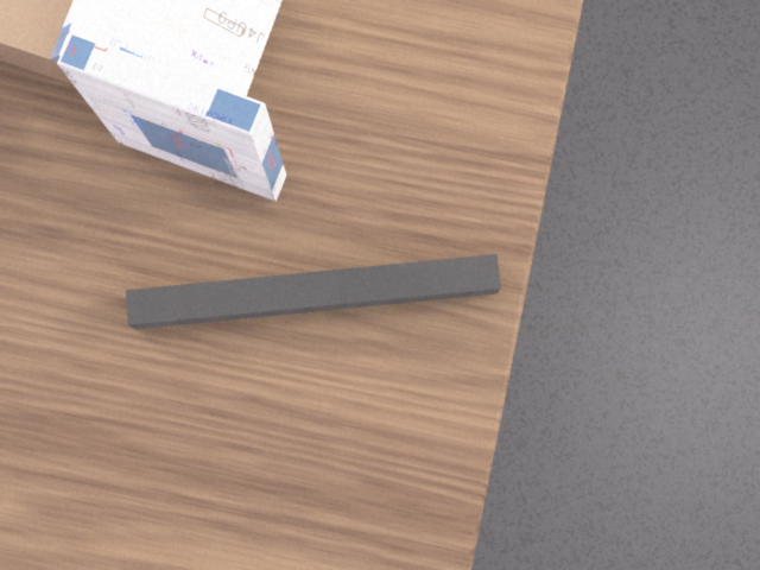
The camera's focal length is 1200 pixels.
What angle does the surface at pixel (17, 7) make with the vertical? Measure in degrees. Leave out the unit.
90
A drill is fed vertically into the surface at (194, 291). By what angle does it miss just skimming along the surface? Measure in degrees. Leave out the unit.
90
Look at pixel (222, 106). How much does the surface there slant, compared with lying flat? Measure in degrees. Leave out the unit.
0
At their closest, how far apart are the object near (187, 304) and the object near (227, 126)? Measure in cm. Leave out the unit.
3.3
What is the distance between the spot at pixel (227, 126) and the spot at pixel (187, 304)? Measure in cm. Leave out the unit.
9.8
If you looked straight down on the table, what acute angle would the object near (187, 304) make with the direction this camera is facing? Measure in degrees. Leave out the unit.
84
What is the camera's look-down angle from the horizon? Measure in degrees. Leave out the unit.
81
